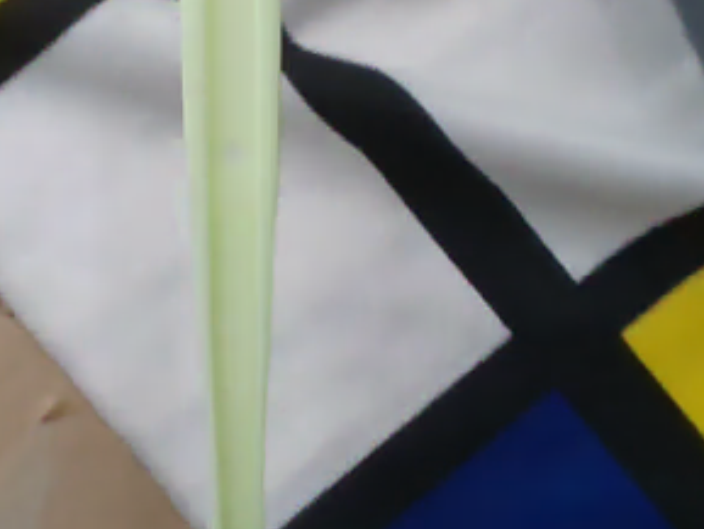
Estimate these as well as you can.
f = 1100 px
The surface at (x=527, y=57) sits 35.9 cm from the camera.
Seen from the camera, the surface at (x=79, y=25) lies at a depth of 33.8 cm.
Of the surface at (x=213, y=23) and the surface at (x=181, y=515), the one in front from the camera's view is the surface at (x=213, y=23).
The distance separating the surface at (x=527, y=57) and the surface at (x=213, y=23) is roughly 23.7 cm.
